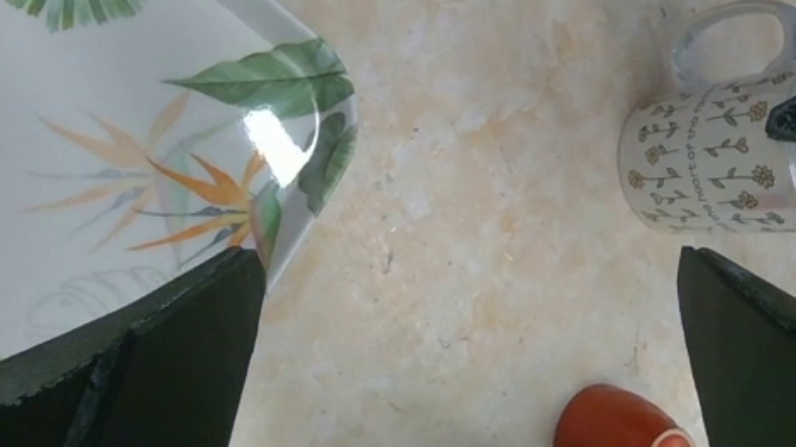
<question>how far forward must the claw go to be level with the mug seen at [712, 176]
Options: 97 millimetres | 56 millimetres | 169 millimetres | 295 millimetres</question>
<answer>169 millimetres</answer>
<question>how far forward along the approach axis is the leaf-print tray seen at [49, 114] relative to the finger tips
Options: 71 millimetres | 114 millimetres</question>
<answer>114 millimetres</answer>
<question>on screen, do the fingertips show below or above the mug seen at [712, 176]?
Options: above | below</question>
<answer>below</answer>
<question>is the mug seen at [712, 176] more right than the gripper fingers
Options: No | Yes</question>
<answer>Yes</answer>
